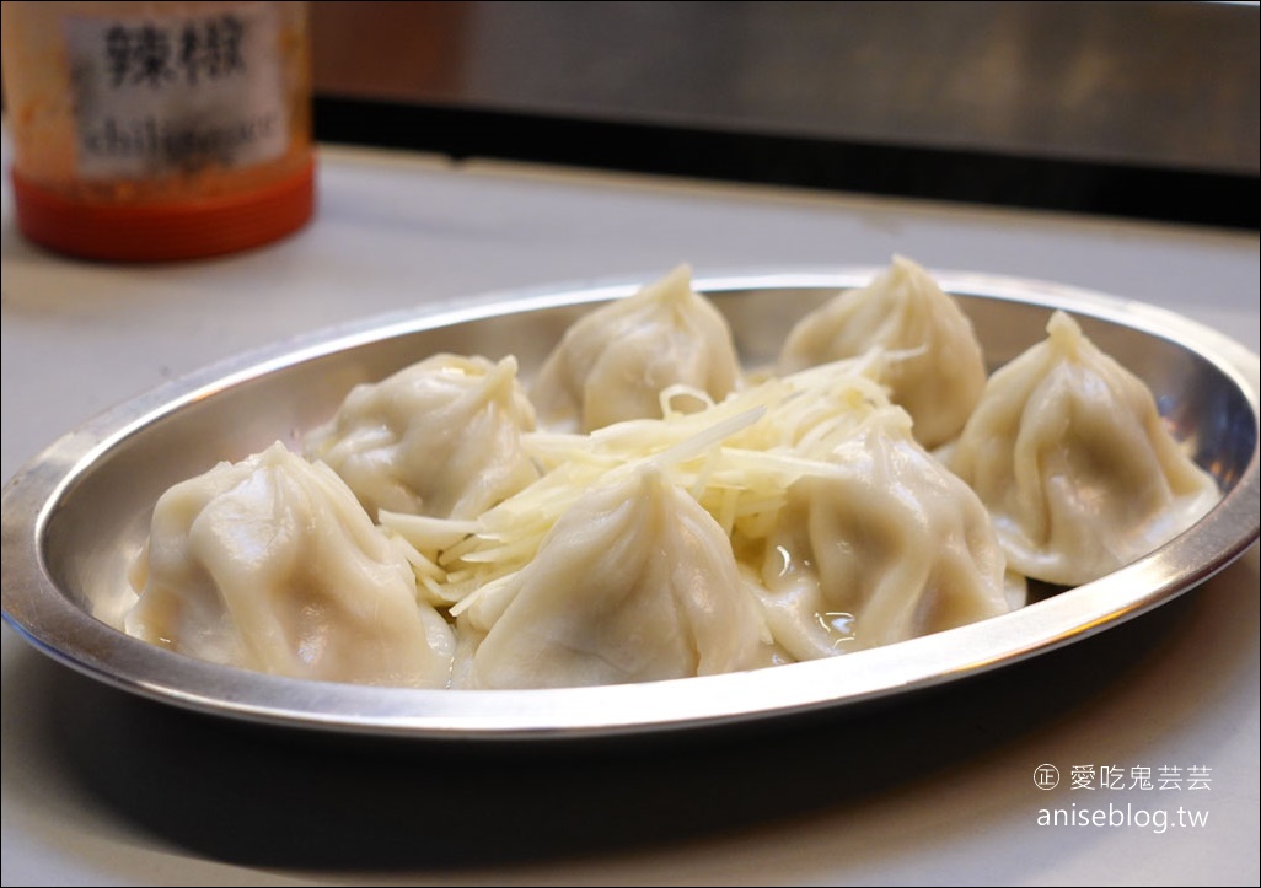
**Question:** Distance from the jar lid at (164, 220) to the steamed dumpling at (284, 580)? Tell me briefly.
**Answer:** Roughly 7.8 in in a straight line.

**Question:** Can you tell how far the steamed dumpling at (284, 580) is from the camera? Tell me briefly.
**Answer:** The depth is 14.1 in.

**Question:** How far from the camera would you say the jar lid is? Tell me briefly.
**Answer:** The depth is 21.0 in.

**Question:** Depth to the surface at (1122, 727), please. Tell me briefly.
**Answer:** About 14.3 in from the camera.

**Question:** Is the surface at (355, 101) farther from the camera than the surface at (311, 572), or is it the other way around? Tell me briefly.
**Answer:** The more distant is the surface at (355, 101).

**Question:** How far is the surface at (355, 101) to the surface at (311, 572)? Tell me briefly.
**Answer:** About 11.9 in.

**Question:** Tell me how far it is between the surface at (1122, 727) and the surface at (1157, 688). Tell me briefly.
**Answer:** Estimated: 0.5 in.

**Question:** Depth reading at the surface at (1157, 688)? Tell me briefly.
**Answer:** Roughly 14.6 in from the viewpoint.

